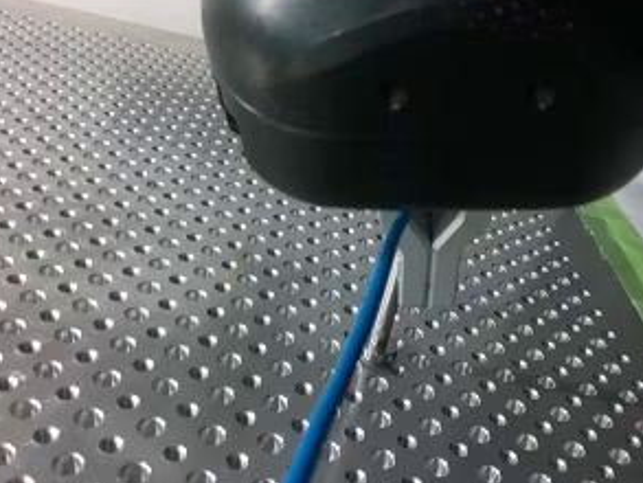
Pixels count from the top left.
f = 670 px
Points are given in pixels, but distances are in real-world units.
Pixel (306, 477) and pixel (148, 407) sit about 6 cm from each other.
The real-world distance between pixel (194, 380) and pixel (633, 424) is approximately 19 cm.
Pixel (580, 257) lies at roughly 42 cm from the camera.
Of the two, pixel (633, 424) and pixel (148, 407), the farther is pixel (633, 424).
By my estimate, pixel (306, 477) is 22 cm from the camera.
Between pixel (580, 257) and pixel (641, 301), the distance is 5 cm.
